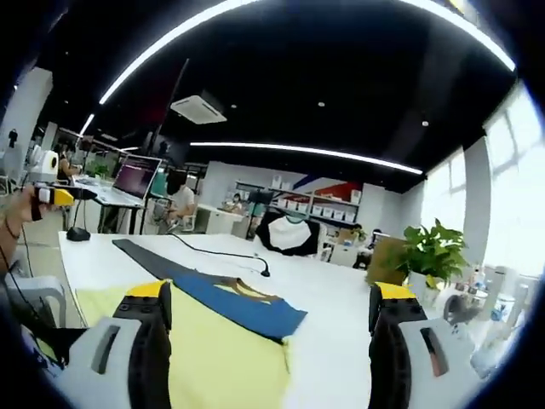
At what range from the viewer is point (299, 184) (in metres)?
5.429

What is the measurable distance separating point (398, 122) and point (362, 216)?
3.103 meters

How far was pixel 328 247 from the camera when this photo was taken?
2670 mm

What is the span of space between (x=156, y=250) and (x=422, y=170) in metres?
4.663

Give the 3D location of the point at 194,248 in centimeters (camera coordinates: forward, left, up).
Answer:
(71.9, 33.0, -19.4)

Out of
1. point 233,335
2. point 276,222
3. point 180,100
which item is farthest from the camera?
point 180,100

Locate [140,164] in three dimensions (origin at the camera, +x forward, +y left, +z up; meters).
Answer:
(0.785, 0.711, 0.219)

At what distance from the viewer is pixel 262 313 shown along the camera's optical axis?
1.154 ft

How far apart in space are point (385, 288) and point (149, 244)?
2.394 feet

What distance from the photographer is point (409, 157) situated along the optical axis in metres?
2.881

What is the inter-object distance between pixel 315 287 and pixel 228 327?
425mm

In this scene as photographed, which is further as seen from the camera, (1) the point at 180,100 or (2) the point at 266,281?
(1) the point at 180,100

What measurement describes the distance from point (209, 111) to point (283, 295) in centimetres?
330.5

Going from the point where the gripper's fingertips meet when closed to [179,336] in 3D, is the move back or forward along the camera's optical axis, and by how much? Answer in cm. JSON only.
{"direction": "forward", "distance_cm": 7.6}

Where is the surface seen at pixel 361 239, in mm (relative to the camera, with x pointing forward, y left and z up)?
(2877, -1626, -626)

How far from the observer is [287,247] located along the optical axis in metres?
1.221

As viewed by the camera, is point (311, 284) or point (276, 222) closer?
point (311, 284)

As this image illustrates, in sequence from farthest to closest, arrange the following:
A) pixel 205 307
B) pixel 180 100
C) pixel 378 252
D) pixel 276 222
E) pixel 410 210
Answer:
pixel 410 210
pixel 180 100
pixel 276 222
pixel 378 252
pixel 205 307

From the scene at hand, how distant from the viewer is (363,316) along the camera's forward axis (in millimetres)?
397

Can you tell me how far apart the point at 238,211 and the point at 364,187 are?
3756 millimetres

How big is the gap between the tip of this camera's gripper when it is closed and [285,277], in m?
0.602

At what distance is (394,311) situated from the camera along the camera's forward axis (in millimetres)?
62

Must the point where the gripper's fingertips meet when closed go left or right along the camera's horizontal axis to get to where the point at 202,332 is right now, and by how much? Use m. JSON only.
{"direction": "left", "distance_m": 0.129}

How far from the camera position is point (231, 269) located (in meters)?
0.615

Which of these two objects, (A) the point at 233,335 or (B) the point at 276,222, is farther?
(B) the point at 276,222

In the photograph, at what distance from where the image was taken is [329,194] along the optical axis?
5105mm

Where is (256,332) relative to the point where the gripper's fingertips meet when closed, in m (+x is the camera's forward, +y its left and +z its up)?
(0.150, 0.037, -0.189)
